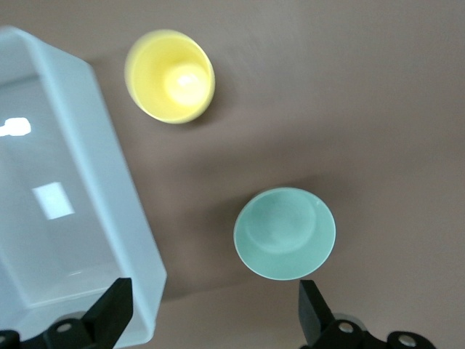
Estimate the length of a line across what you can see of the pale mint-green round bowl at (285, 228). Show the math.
Physical size: about 12.4 cm
Edge pixels: (234, 234), (335, 234)
Size in pixels = 335 - 234 = 101 px
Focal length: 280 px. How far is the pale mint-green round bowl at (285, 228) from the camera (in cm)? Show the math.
Distance = focal length * physical size / size in pixels = 280 * 12.4 / 101 = 34.4 cm
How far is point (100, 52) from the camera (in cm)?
32.2
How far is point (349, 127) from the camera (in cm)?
34.1
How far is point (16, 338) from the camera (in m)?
0.098
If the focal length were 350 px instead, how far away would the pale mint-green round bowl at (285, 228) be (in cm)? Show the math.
Distance = focal length * physical size / size in pixels = 350 * 12.4 / 101 = 43.0 cm
